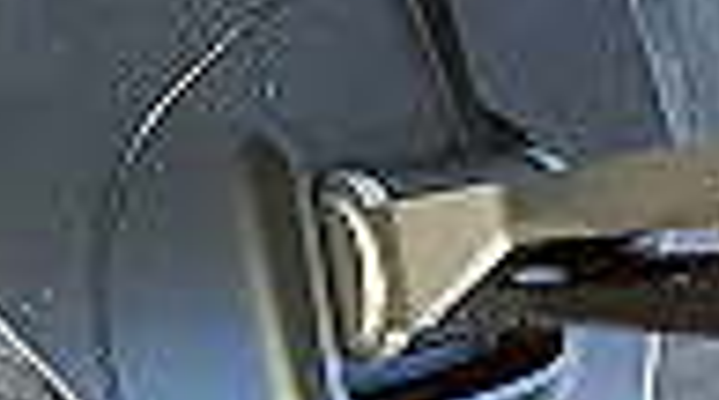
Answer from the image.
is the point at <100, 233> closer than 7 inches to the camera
no
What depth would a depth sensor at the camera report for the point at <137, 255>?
approx. 16.2 inches
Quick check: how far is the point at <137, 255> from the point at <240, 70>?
approx. 6.1 inches
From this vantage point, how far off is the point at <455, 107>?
approx. 23.2 inches
